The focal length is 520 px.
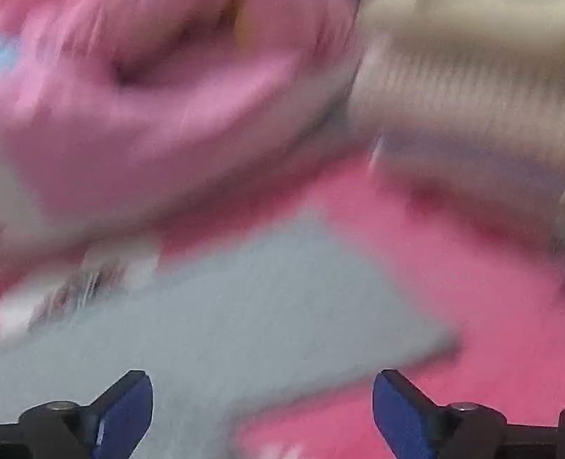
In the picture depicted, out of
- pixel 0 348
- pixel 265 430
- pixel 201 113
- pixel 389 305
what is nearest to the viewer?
pixel 265 430

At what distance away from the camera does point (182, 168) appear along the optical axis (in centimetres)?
53.2

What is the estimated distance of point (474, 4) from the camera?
35.0 cm

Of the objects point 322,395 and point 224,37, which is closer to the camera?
point 322,395

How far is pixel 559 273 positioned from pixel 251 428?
0.242m

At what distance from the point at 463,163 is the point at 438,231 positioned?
0.071 m

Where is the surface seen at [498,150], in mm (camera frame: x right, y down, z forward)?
(175, -65, 400)

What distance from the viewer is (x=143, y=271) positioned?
51.4 centimetres

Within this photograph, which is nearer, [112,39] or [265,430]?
[265,430]

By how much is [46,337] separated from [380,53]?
420 mm

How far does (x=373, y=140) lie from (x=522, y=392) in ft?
1.426

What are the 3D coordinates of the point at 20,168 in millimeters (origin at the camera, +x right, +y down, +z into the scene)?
(-258, -63, 476)

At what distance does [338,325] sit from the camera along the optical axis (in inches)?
14.18

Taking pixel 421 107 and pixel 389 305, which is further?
pixel 421 107

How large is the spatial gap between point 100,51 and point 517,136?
45.7 centimetres

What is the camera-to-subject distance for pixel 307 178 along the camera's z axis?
0.618 metres

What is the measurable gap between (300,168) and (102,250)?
0.814 ft

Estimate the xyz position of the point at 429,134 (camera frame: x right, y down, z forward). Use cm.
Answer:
(13.9, -9.0, 48.1)

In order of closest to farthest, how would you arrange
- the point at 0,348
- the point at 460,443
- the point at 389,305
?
the point at 460,443 < the point at 389,305 < the point at 0,348

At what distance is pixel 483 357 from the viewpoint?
11.64 inches

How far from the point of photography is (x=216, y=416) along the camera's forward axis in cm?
30.3

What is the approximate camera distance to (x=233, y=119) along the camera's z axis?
0.527m

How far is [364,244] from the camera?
1.495 ft
